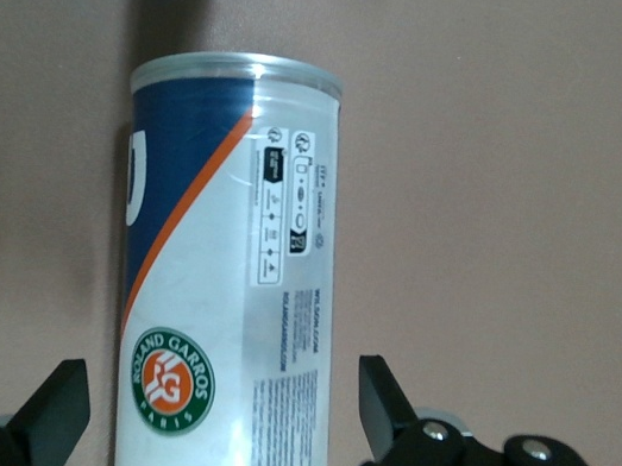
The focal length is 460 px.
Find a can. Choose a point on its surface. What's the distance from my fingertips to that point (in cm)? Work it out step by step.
Where the fingertips would meet: at (224, 366), depth ≈ 16.4 cm
Can: at (226, 339), depth ≈ 13.1 cm
Forward = object depth - fingertip depth = 13.1 - 16.4 = -3.3 cm
Right of the fingertips ≈ 0.3 cm
Down from the fingertips ≈ -2.0 cm
Total distance = sqrt(forward^2 + right^2 + down^2) = sqrt((-3.3)^2 + 0.3^2 + (-2.0)^2) = 3.9 cm
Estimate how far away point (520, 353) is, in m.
0.235
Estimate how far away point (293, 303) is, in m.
0.138
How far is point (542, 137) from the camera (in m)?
0.245
